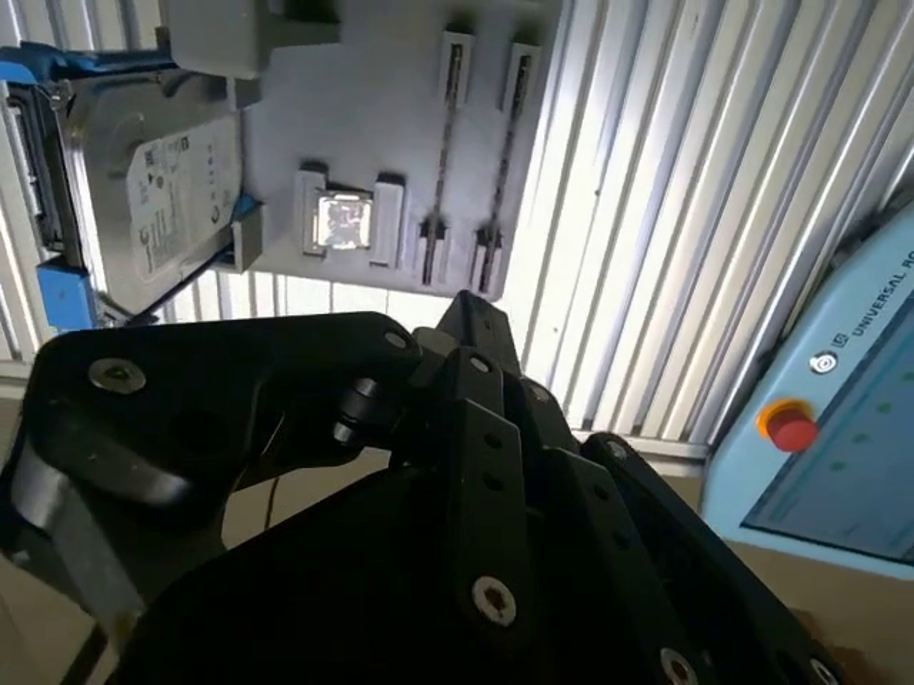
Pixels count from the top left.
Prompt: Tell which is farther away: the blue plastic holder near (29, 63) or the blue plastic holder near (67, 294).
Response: The blue plastic holder near (67, 294) sits farther back.

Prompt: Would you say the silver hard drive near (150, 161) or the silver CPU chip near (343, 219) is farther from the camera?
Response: The farther one is the silver CPU chip.

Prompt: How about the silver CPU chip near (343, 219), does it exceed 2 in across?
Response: nope

